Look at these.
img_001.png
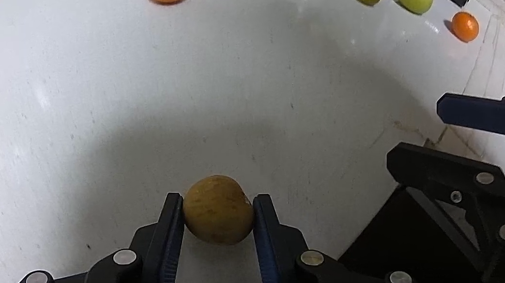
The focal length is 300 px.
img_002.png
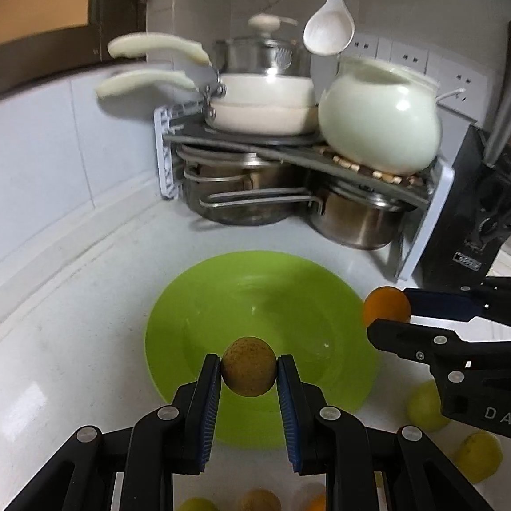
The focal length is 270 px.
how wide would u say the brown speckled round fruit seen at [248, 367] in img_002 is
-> 2.4 centimetres.
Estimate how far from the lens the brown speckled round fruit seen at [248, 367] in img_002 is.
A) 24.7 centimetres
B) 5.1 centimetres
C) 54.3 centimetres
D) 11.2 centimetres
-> D
